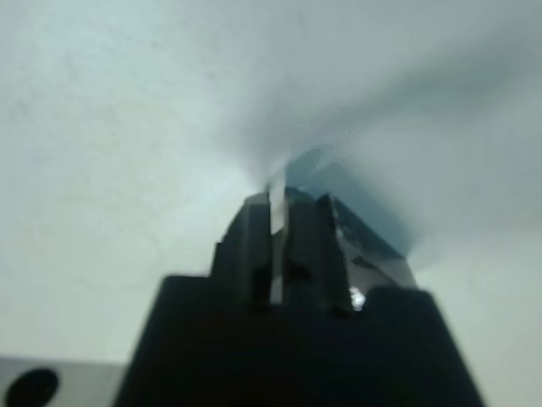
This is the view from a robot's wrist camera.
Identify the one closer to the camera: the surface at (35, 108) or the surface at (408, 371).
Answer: the surface at (408, 371)
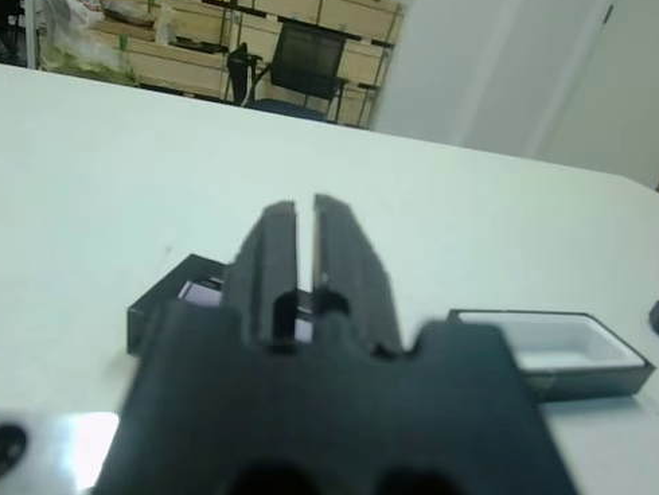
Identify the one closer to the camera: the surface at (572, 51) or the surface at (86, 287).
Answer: the surface at (86, 287)
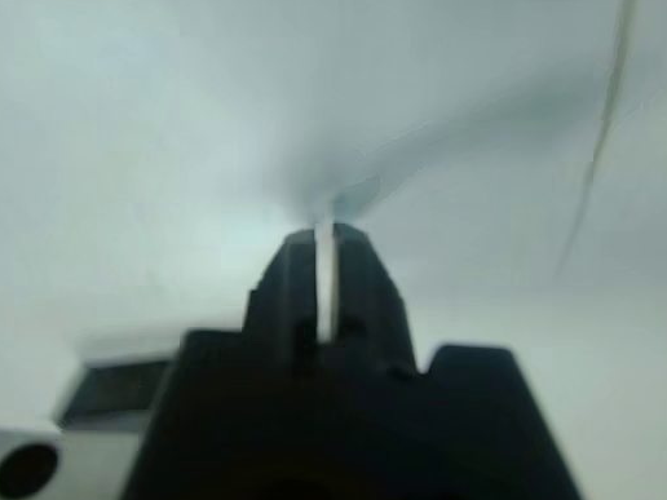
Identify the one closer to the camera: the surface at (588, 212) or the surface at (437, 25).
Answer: the surface at (437, 25)
